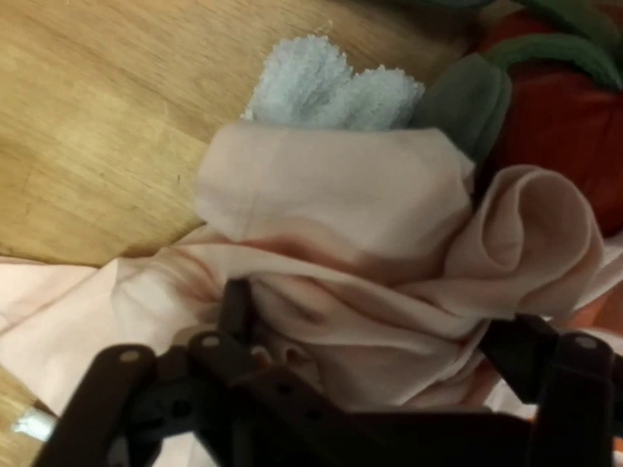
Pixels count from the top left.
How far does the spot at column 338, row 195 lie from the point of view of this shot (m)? 0.126 m or so.
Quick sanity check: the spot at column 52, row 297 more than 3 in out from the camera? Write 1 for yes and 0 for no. 1
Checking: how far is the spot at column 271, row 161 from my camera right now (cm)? Its depth is about 12.6 cm.
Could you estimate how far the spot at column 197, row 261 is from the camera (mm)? Close to 161 mm.
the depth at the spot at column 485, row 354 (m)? It's about 0.152 m away.
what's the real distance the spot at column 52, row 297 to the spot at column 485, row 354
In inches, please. roughly 7.0 in
